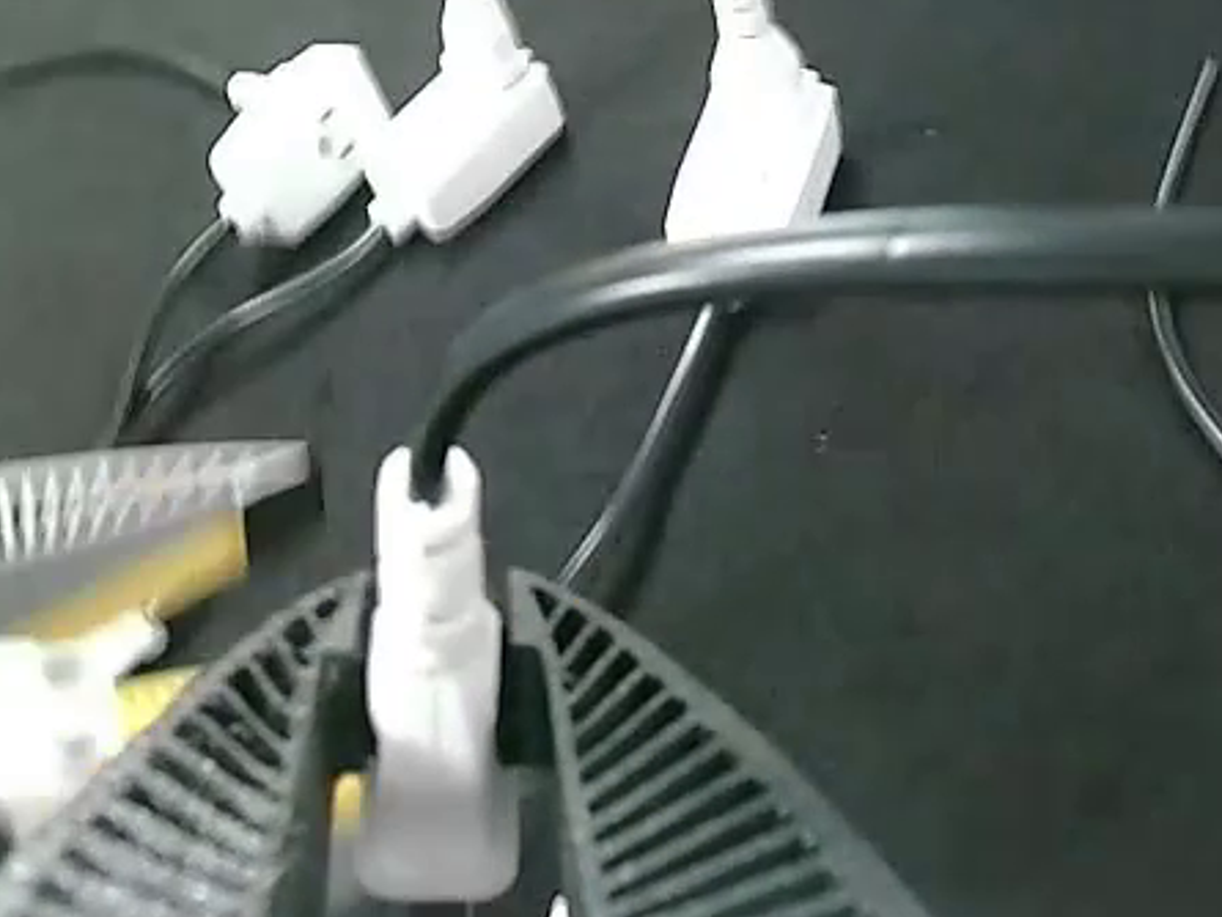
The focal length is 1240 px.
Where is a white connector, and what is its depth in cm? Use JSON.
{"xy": [440, 797], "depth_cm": 12.2}
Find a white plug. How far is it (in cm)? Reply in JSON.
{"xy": [764, 149], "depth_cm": 27.8}
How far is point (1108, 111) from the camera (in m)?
0.281
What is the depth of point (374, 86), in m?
0.374
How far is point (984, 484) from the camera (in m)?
0.241
